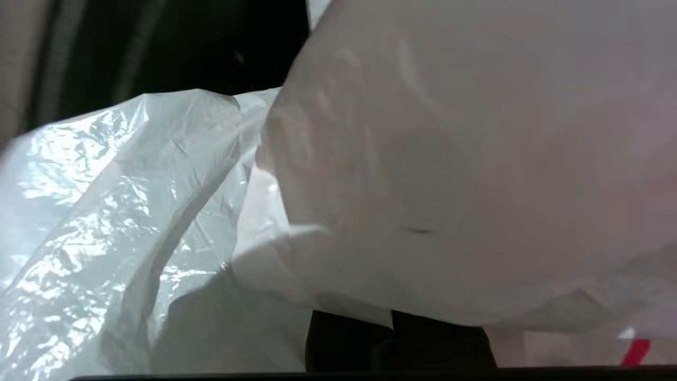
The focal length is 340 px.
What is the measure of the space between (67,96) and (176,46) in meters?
0.162

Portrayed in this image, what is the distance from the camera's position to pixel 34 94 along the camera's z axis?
0.433 m

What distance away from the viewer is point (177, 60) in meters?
0.402

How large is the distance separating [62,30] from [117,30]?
0.070m

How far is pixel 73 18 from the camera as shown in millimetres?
402

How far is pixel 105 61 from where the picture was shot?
0.412m

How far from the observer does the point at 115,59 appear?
16.13 inches

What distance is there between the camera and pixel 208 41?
0.391 metres

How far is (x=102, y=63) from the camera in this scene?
41.3cm

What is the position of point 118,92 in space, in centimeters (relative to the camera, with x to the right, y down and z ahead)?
(-27.0, -12.6, 42.0)

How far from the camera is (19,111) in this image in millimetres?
438

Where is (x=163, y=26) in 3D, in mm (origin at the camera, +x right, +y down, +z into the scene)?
(-201, -194, 393)

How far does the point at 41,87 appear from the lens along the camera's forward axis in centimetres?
42.9

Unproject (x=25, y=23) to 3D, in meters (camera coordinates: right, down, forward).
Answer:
(-0.376, -0.207, 0.412)
